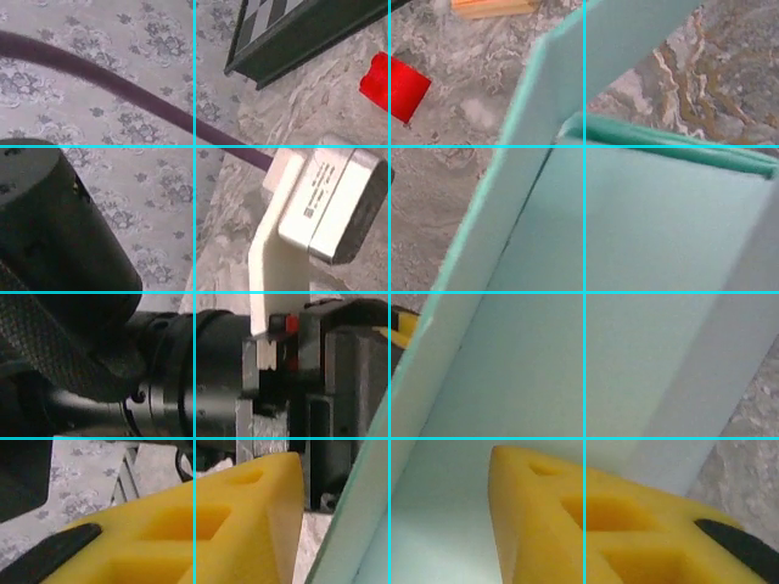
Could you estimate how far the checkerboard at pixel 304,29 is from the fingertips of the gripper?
About 44.4 centimeters.
